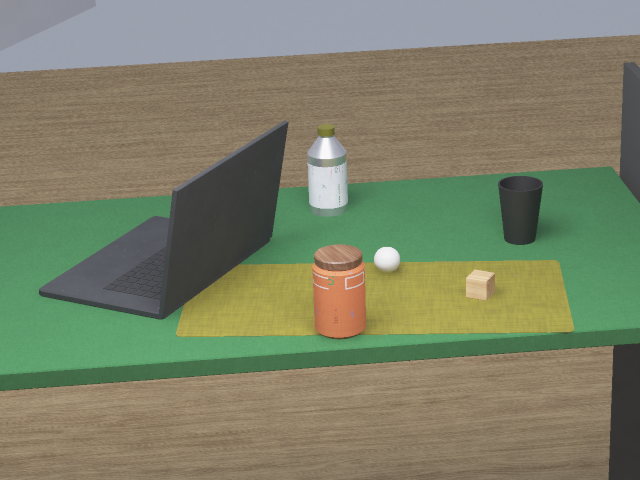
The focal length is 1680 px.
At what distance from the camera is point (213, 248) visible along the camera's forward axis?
2.68 metres

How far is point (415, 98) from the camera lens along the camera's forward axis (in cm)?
655.6

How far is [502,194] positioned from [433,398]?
1516 mm

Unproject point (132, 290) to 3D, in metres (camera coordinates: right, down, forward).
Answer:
(-0.298, 0.080, 2.677)

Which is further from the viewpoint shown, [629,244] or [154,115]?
[154,115]

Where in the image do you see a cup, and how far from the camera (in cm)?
(520, 208), 279.7 cm

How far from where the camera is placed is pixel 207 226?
2632mm

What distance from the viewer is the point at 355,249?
250.8cm

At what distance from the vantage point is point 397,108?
21.151 feet

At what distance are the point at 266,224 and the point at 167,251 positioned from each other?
1.086 ft

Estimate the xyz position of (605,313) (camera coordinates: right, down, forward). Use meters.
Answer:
(0.436, 0.112, 2.569)

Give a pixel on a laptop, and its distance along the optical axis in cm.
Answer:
[197,238], 261.4 cm

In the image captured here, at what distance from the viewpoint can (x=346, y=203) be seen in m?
2.99

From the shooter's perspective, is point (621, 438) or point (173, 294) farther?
point (621, 438)

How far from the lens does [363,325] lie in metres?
2.52

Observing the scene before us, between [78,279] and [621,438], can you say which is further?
[621,438]

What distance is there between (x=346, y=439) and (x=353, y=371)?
1.190ft

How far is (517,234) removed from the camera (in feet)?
9.26

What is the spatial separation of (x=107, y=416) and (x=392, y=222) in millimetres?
1507
